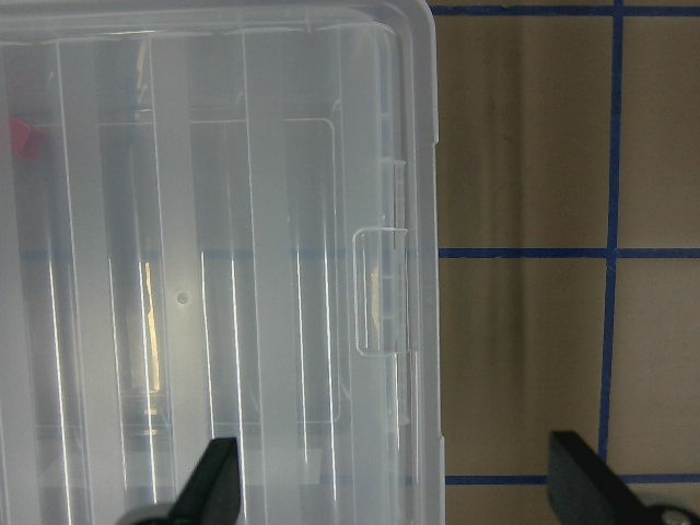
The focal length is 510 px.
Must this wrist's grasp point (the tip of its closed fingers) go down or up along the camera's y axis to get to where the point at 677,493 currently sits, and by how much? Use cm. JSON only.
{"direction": "down", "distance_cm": 19.0}

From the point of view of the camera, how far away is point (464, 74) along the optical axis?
50.0 centimetres

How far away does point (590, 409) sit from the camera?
53.1 cm

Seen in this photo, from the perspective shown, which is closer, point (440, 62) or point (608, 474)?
point (608, 474)

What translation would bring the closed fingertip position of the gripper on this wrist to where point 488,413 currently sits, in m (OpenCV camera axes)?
(0.130, 0.101, 0.372)

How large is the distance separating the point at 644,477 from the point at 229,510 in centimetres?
55.4

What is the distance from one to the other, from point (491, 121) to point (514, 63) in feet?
0.20

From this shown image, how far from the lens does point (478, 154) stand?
1.665 feet

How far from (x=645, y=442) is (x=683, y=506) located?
8.4cm

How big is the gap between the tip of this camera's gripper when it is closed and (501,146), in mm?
411

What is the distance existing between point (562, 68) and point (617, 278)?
21.7 centimetres

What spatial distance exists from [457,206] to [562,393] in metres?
0.22

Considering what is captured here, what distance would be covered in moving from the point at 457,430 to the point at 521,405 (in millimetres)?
71

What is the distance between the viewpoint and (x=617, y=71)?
0.50m

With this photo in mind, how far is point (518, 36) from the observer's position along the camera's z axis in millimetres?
497

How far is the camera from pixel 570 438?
13.7cm

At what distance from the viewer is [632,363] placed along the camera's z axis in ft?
1.73

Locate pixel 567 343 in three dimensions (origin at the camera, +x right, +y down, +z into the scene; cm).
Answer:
(22.1, 8.4, 52.4)

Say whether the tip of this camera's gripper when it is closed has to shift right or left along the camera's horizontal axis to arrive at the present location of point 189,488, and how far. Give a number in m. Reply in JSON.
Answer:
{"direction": "left", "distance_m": 0.049}

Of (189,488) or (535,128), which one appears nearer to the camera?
(189,488)

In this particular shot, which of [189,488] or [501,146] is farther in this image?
[501,146]

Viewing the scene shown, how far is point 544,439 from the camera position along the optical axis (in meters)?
0.53

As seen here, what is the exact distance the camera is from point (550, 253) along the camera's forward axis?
20.32 inches

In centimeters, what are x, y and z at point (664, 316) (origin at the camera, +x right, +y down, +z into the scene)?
(32.1, 5.6, 52.2)

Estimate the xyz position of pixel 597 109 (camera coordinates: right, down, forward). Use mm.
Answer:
(243, -151, 503)
